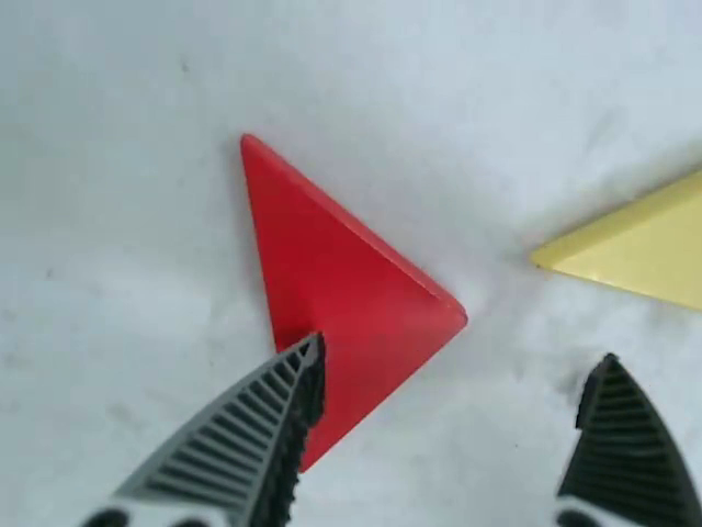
lens-to-spot at (191, 460) distance:
0.084 m
3D distance between the yellow triangle at pixel (647, 247) and the red triangle at pixel (341, 298):
0.072 m
the yellow triangle at pixel (647, 247) depth value:
0.115 m
the red triangle at pixel (341, 298) range from camera:
0.120 m
depth to the spot at (432, 99):
0.108 m
the spot at (350, 107) distance from lens:
0.109 m
camera-nearest of the spot at (381, 503) and the spot at (574, 339):
the spot at (574, 339)
